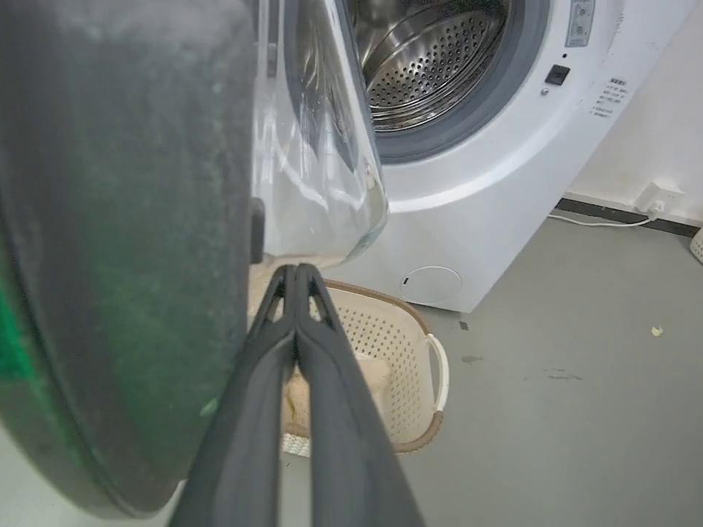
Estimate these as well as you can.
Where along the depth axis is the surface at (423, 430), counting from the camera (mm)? 459
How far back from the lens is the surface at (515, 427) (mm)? 653
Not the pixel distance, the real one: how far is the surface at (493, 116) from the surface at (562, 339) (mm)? 553
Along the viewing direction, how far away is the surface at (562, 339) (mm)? 827
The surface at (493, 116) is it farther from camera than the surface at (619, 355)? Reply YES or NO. NO
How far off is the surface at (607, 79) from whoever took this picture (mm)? 449
